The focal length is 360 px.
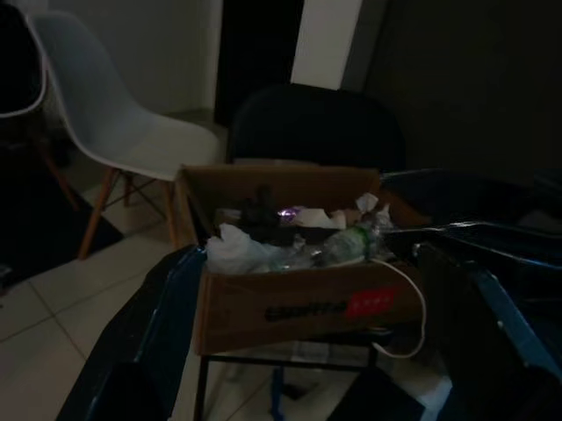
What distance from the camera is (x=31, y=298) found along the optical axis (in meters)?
1.01

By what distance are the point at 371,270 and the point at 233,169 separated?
1.096 ft

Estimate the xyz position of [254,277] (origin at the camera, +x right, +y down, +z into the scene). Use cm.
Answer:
(-4.2, 9.5, 49.8)

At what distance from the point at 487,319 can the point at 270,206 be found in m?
0.54

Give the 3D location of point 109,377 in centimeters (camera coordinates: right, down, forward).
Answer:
(-3.1, 2.9, 6.2)

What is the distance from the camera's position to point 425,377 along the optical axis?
1.02 metres

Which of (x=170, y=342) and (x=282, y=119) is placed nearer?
(x=170, y=342)

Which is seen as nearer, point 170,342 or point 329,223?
point 170,342

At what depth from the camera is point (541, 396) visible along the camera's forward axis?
66 millimetres

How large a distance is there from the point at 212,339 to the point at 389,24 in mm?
807

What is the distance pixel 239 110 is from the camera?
83.0cm

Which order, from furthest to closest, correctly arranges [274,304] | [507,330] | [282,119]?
[282,119], [274,304], [507,330]

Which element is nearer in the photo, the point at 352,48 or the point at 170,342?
the point at 170,342

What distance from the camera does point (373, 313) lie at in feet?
2.06

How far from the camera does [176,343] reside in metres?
0.08

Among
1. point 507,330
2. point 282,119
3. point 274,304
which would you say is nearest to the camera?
point 507,330

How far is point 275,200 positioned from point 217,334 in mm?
326

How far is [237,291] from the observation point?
502mm

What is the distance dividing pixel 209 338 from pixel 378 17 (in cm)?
79.5

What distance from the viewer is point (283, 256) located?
0.57m

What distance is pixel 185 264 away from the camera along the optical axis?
0.09 metres

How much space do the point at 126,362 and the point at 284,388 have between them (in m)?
0.95

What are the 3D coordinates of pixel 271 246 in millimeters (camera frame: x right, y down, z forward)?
(-20, 58, 568)
